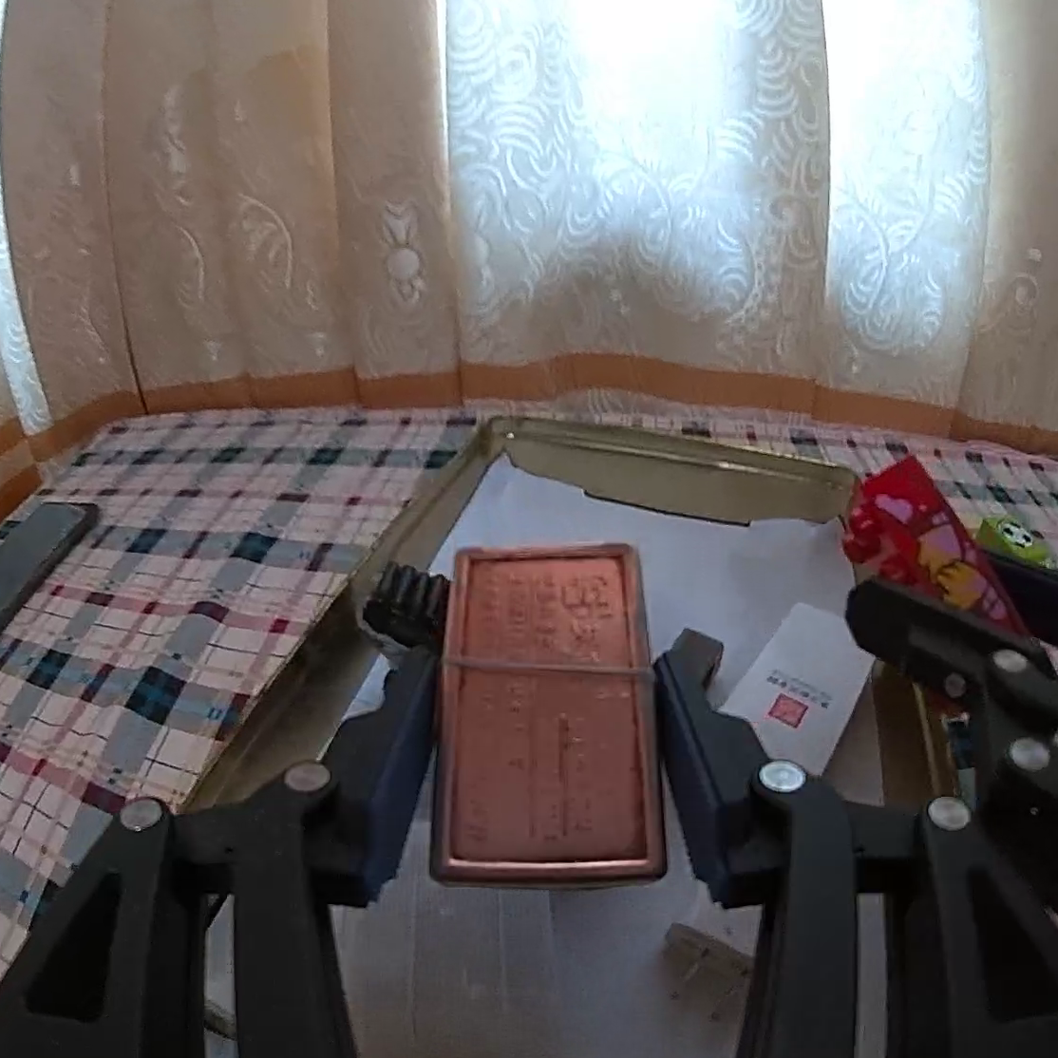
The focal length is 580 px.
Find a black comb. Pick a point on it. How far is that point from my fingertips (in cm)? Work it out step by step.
Where the fingertips would meet: at (543, 672), depth ≈ 13.1 cm
Black comb: at (405, 608), depth ≈ 18.1 cm
Forward = object depth − fingertip depth = 18.1 − 13.1 = 5.0 cm
Right of the fingertips ≈ -4.4 cm
Down from the fingertips ≈ -0.7 cm
Straight-line distance = √(forward² + right² + down²) = √(5.0² + (-4.4)² + (-0.7)²) = 6.7 cm
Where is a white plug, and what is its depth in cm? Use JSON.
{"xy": [704, 950], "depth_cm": 11.6}
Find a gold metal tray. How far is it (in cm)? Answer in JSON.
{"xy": [656, 465], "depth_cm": 30.1}
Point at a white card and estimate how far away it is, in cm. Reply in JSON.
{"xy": [799, 689], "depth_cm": 17.5}
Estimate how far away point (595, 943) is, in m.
0.128
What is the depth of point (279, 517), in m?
0.313
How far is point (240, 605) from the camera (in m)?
0.249
